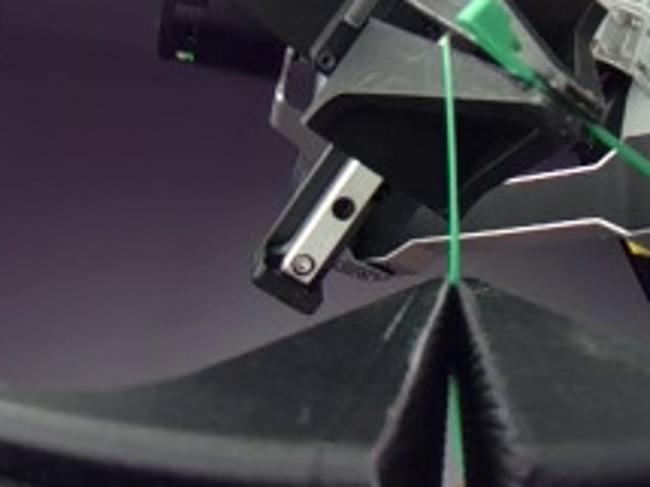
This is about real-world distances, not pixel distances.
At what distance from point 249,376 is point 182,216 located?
5.964 feet

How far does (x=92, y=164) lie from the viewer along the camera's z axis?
189.9cm

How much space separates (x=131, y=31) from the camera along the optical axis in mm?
2460

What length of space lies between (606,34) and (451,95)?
676mm

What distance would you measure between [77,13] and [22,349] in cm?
148.8

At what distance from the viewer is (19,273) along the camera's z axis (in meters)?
1.579

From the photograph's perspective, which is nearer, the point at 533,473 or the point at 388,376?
the point at 533,473

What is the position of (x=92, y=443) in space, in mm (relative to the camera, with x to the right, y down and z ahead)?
(-15, 13, 42)

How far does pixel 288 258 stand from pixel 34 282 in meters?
1.547

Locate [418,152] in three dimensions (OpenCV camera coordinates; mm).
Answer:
(23, -23, 170)

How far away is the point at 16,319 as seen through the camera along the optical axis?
149.0 centimetres

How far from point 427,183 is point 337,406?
0.126 metres

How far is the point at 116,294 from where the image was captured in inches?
63.32

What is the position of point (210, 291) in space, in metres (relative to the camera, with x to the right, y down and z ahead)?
(-0.282, 0.123, 1.672)

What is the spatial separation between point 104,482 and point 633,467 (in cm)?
3.5

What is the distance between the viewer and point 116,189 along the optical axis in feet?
6.078

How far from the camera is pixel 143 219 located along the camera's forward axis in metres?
1.795

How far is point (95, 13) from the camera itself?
2.433 metres

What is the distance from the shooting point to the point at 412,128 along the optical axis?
167 millimetres
